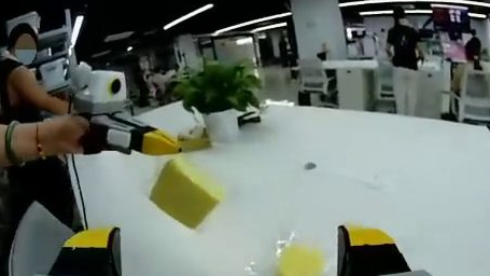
Input: Compared with the square yellow block at 184,192, is the plant the object that calls for a narrower grip from the robot hand?
Output: no
Input: Does reaching the plant with the camera take a longer move than reaching the square yellow block at 184,192?
Output: yes
Input: Sorting by position in the frame with the lowest in the image listed first, which of the square yellow block at 184,192 or the plant comes first?
Output: the square yellow block
Input: Which of the plant or the square yellow block at 184,192 would be the wrong answer to 'which is bigger in real life?'
Output: the square yellow block
